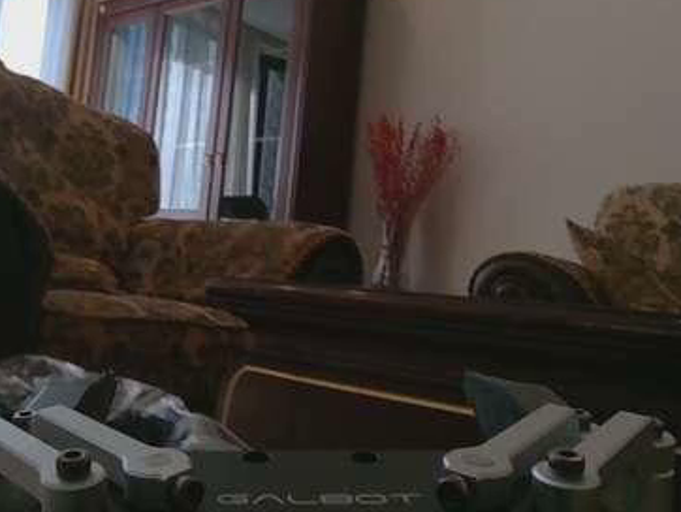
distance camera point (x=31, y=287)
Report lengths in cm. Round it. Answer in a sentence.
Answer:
Seen from the camera, point (x=31, y=287) lies at a depth of 108 centimetres.
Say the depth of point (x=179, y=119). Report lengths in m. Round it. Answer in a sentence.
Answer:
Point (x=179, y=119) sits 3.47 metres from the camera.
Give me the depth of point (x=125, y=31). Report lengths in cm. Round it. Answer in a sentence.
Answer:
The camera sees point (x=125, y=31) at a depth of 372 centimetres.
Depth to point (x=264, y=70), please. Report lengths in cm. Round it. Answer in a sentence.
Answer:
The camera is separated from point (x=264, y=70) by 321 centimetres.
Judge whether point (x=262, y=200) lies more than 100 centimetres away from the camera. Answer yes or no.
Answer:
yes
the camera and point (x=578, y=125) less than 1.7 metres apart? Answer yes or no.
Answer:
no
